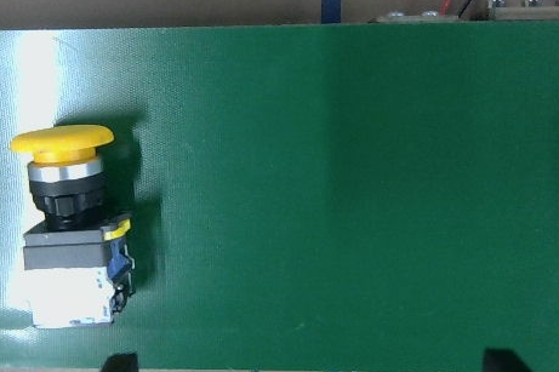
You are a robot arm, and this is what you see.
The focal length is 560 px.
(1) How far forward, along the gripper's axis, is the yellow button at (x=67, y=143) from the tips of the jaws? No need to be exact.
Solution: about 65 mm
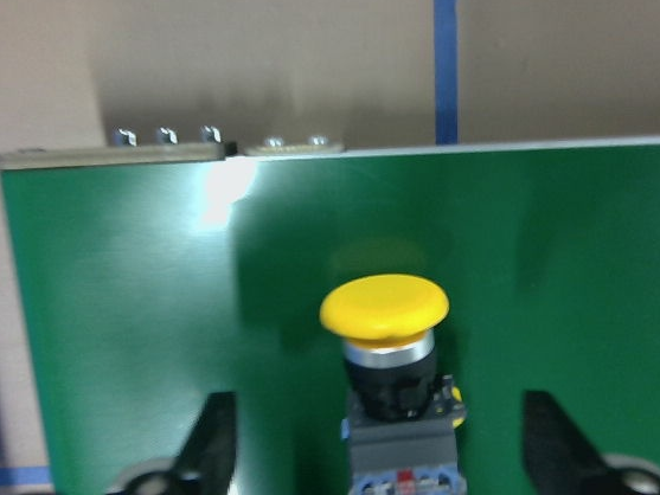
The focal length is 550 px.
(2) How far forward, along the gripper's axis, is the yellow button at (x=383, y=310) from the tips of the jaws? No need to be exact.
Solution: about 15 mm
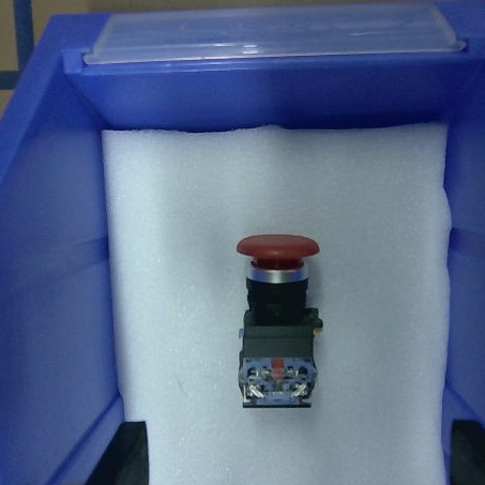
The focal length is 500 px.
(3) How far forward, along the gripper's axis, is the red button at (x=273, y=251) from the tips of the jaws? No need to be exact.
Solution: about 65 mm
